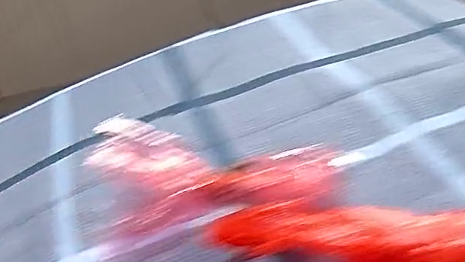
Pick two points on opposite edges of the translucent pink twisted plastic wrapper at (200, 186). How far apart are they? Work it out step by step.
Actual size ~ 11.7 cm
Edge pixels: (100, 171), (329, 206)
Apparent size = sqrt((329 - 100)**2 + (206 - 171)**2) = 232 px
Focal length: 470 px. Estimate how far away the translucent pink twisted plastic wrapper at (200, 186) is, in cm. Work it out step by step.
Depth = focal length * actual size / apparent size = 470 * 11.7 / 232 = 23.7 cm
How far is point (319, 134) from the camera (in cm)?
28.5
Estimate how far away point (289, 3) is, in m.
1.14
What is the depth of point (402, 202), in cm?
23.8
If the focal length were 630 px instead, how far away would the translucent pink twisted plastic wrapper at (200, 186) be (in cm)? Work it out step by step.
Depth = focal length * actual size / apparent size = 630 * 11.7 / 232 = 31.8 cm
